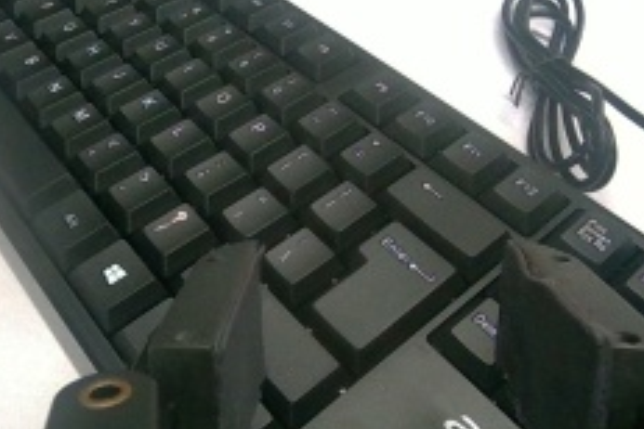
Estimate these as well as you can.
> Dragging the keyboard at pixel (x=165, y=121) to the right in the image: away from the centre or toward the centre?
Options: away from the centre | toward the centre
toward the centre
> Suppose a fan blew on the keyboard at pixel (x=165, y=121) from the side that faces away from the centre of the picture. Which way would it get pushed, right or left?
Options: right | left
right
